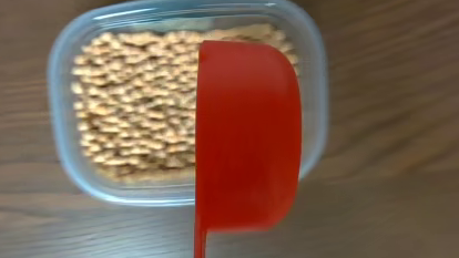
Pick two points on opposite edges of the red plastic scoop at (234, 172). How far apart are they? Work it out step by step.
Physical size ≈ 2.6 cm
Endpoints: (196, 172), (297, 174)
Apparent size = sqrt((297 - 196)^2 + (174 - 172)^2) = 101 px
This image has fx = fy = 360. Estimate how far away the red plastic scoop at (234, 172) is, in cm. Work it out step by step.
Distance = focal length * physical size / apparent size = 360 * 2.6 / 101 = 9.3 cm
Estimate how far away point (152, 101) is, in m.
0.229
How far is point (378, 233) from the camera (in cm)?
29.9
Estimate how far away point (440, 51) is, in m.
0.275
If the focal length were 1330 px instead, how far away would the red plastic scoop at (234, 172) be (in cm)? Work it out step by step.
Distance = focal length * physical size / apparent size = 1330 * 2.6 / 101 = 34.2 cm
